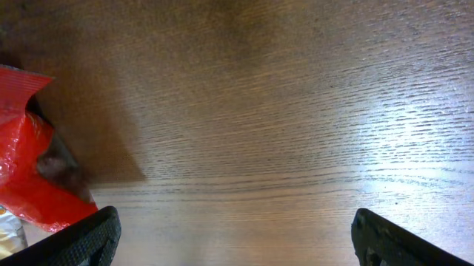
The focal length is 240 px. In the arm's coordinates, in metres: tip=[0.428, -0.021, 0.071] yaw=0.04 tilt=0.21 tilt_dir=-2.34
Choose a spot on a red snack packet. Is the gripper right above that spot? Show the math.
Red snack packet: at (41, 203)
Going straight down, the gripper lands at: (253, 121)
Gap right in the image ~ -0.161 m
Gap up in the image ~ -0.069 m
Image right, in the arm's axes = (cos(yaw), sin(yaw)) = (cos(0.04), sin(0.04)) = (0.999, 0.040)
Image up, in the arm's axes = (-sin(yaw), cos(yaw)) = (-0.040, 0.999)
Move = gap right * image right + gap up * image up = -0.161 * (0.999, 0.040) + (-0.069) * (-0.040, 0.999) = (-0.158, -0.075) m
New position = tip + move = (0.428, -0.021) + (-0.158, -0.075) = (0.270, -0.096) m
Distance to move = sqrt((-0.158)**2 + (-0.075)**2) = 0.175 m
Lined up (within 0.02 m)? 0.175 >= 0.02, so no
